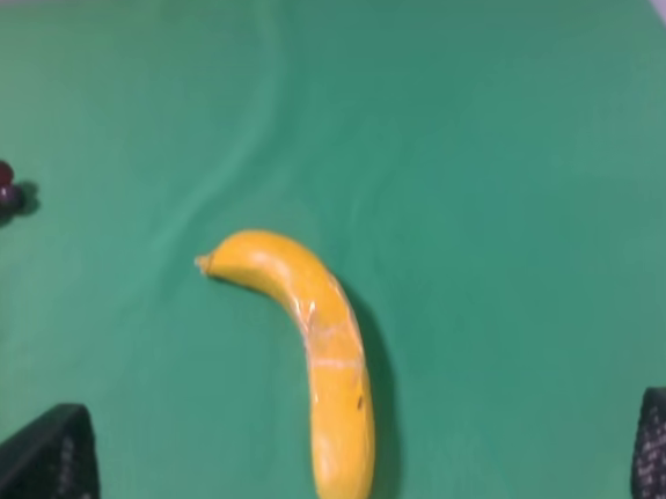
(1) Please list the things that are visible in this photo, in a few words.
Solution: Yellow banana, small dark red round items, green surface, black gripper fingers.
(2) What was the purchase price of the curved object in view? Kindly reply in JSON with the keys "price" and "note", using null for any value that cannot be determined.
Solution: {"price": null, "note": "The purchase price cannot be determined from the photo."}
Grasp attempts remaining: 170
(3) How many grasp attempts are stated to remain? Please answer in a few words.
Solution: 170 grasp attempts.
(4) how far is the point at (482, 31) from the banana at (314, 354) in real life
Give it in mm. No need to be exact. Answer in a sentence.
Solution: The distance is about 346 mm.
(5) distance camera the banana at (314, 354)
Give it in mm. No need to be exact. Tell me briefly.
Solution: About 367 mm.
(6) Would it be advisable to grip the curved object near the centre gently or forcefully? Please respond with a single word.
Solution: Gently
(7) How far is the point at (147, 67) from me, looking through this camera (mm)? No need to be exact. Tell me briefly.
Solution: Maybe 570 mm.
